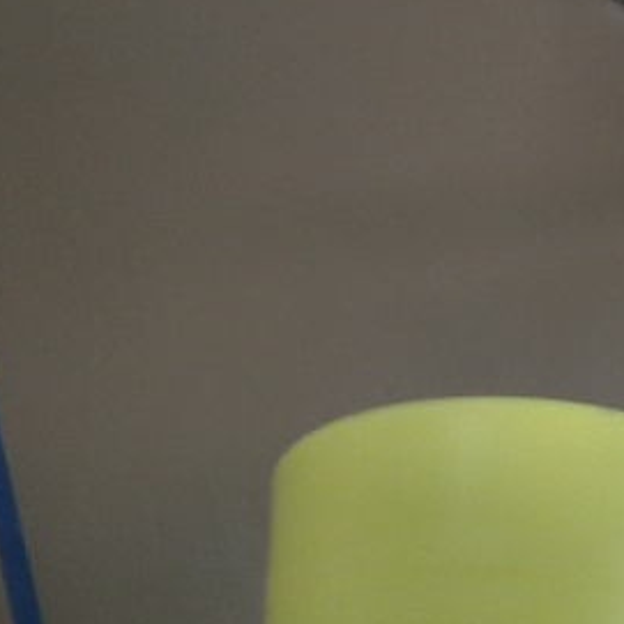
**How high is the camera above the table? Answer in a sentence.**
The lens's height over the table is 41.5 centimeters.

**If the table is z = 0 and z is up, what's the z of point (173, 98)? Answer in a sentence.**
Relative to the table, the height of point (173, 98) is 0.0 centimeters.

